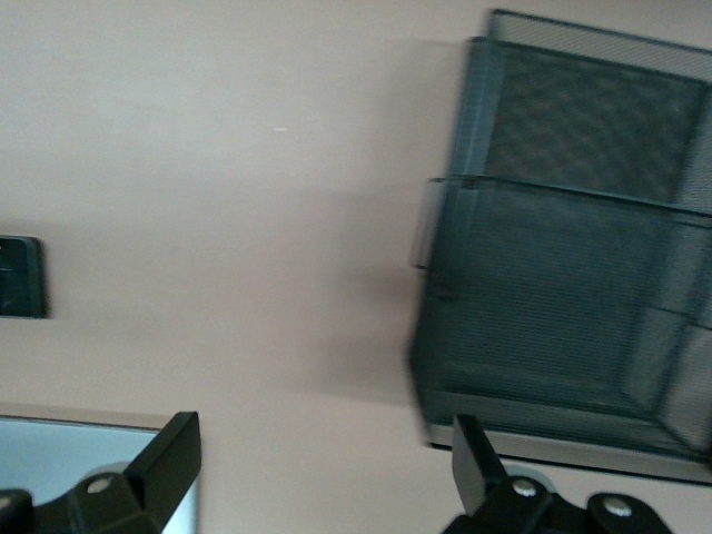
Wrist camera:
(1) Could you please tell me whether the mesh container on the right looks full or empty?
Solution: It looks empty
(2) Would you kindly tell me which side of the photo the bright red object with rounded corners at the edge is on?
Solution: The object with rounded corners at the edge is dark rather than bright red, and it is on the left side.
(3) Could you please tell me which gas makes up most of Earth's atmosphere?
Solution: Nitrogen makes up most of Earth's atmosphere.
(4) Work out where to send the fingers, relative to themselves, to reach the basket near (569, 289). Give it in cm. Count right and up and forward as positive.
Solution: (23, 1, 27)
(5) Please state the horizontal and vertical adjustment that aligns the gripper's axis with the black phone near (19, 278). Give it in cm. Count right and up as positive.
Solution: (-34, 2)
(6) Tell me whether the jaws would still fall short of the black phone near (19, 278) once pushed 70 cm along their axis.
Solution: No.
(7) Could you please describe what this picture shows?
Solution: A slightly blurry view of a pale surface with a dark mesh container on the right, a small dark object at the left edge, part of a light blue panel at the lower left, and two black gripper fingers at the bottom.
